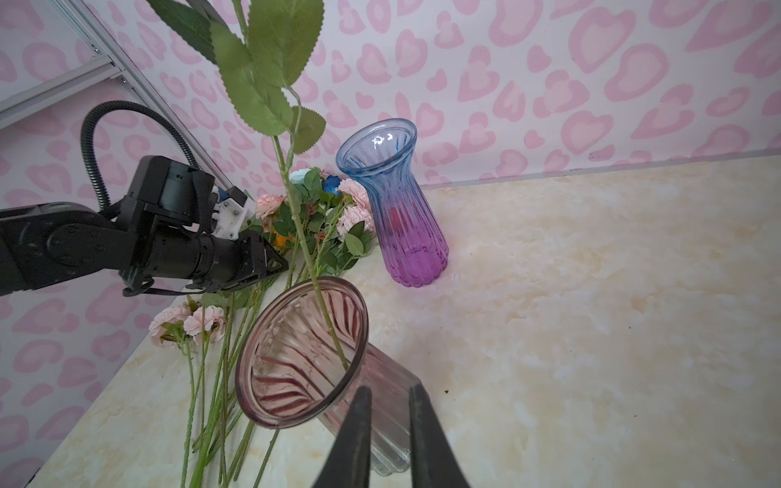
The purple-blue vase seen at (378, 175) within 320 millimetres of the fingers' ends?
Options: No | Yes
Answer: Yes
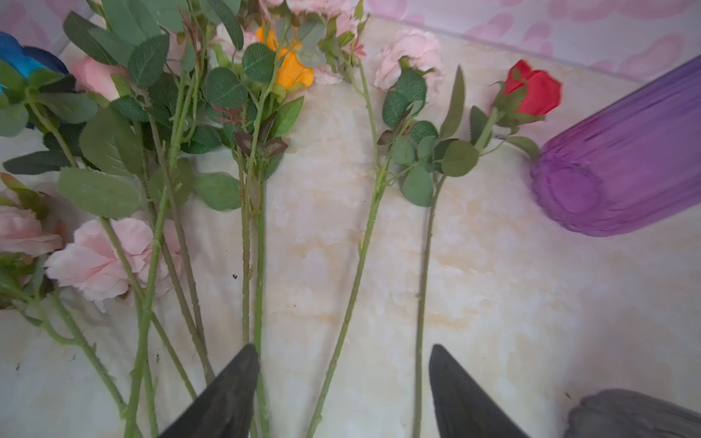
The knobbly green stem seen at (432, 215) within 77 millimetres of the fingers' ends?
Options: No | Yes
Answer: No
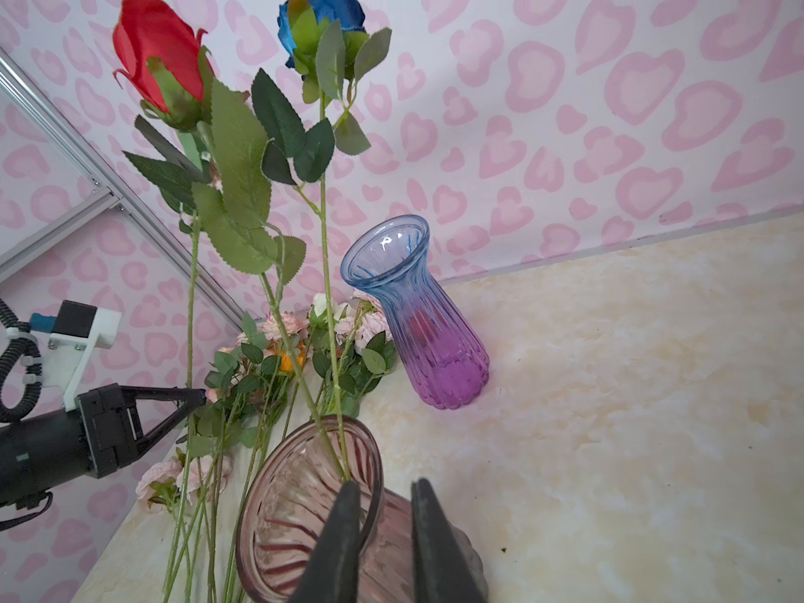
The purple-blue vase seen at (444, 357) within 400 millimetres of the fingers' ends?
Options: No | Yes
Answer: Yes
